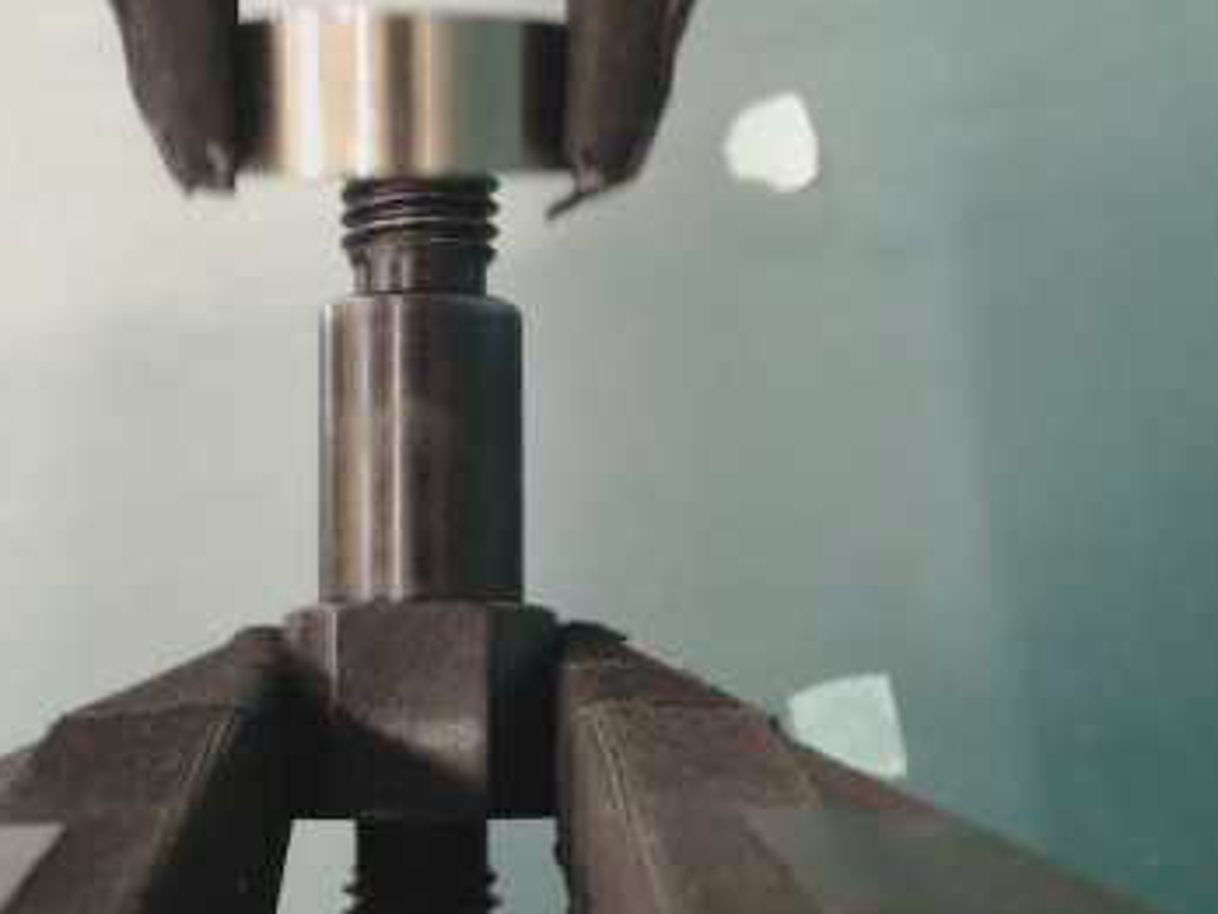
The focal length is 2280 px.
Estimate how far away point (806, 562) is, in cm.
25.5
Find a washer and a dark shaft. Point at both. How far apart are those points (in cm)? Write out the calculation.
Washer: at (390, 96), depth ≈ 15.3 cm
Dark shaft: at (421, 464), depth ≈ 15.6 cm
Offset in the image plane ≈ 2.5 cm
Depth offset = 15.6 − 15.3 = 0.3 cm
Straight-line distance = √(offset in the image plane² + depth offset²) = √(2.5² + 0.3²) = 2.5 cm
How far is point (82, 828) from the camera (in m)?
0.103
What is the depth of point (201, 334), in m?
0.285
